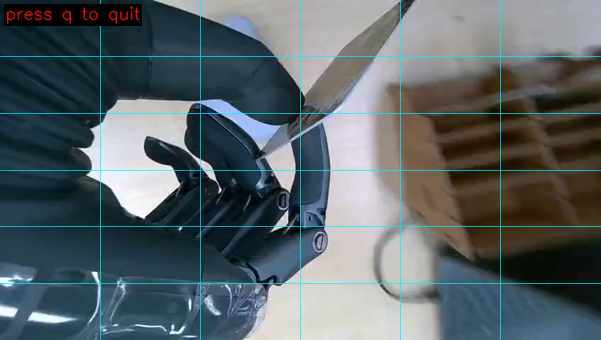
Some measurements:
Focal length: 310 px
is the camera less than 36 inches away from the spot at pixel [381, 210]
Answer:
yes
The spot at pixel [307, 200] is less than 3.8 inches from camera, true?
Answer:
no
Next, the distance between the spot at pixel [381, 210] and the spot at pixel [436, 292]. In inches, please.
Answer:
7.3 inches
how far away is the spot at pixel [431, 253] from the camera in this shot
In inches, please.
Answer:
17.6 inches
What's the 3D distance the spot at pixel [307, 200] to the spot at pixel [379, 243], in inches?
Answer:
12.8 inches
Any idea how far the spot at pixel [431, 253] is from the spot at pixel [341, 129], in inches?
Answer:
9.4 inches
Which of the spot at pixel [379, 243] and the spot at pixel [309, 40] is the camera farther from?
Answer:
the spot at pixel [379, 243]
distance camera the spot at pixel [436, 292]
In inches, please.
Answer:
18.7 inches
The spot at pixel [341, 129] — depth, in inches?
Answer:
14.4 inches
